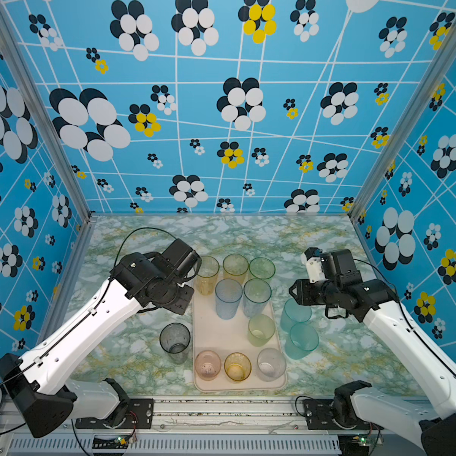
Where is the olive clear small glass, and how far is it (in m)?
(238, 367), 0.825 m
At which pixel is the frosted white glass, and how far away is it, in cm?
(271, 365), 82.5 cm
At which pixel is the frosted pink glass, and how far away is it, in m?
(208, 363), 0.828 m
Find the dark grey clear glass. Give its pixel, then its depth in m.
(176, 344), 0.867 m
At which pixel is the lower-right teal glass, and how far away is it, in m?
(305, 340), 0.815 m
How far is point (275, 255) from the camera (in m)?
1.093
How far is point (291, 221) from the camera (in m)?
1.210
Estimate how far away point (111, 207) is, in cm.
125.0
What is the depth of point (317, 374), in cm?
82.0
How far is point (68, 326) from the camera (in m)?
0.424
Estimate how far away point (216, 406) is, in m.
0.779
